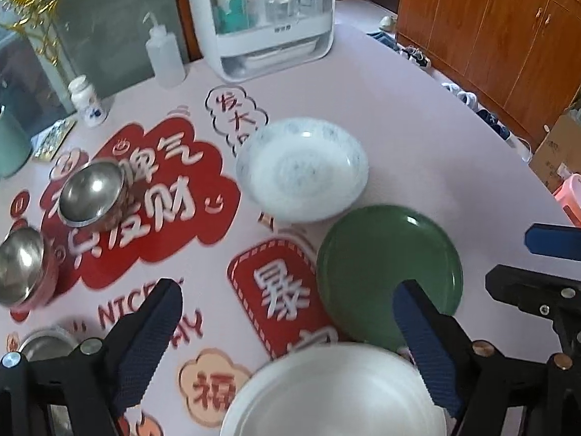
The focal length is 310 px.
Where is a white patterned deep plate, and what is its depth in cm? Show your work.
Pixel: (304, 170)
Opposite edges: (236, 170), (368, 170)
Size in pixels = 368 − 236 = 132 px
Physical size ≈ 17.6 cm
Distance = focal length × physical size ÷ size in pixels = 310 × 17.6 ÷ 132 = 41.3 cm
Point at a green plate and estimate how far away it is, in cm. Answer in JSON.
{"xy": [377, 247], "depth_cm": 35.5}
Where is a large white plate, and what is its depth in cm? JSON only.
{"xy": [335, 430], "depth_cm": 25.1}
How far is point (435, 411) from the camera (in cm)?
23.7
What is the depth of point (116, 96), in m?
0.58
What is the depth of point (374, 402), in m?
0.26
